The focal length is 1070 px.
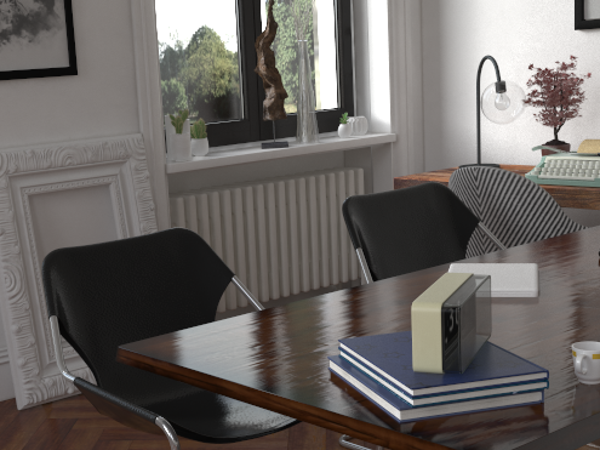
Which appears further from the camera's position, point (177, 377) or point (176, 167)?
point (176, 167)

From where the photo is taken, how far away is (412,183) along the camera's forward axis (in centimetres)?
521

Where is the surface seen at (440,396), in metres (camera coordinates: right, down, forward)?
(0.23, 0.28, 1.81)

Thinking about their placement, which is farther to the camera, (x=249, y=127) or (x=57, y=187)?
(x=249, y=127)

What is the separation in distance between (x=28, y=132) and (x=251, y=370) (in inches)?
103

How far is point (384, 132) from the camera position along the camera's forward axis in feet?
19.7

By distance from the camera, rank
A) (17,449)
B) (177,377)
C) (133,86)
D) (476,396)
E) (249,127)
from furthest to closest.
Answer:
(249,127) → (133,86) → (17,449) → (177,377) → (476,396)

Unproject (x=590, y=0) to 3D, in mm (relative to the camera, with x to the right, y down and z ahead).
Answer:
(1356, -1050, 5295)

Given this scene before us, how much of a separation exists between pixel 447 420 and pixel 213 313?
58.8 inches

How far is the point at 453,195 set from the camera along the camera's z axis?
4.05 meters

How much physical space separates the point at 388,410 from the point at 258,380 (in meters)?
0.31

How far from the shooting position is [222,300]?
5.39m

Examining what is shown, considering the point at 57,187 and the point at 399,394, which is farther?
the point at 57,187

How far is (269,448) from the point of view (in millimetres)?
3788

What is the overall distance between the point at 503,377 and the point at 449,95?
4282mm

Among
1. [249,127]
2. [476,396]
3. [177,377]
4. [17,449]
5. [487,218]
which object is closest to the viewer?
[476,396]

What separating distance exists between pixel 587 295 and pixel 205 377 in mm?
1028

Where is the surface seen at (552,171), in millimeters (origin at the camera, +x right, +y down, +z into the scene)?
(1070, -224, 4763)

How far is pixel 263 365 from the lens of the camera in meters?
2.16

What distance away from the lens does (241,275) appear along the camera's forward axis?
5470mm

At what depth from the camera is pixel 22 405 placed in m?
4.30

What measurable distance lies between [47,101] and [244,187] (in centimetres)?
130

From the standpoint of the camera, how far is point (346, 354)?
209 centimetres
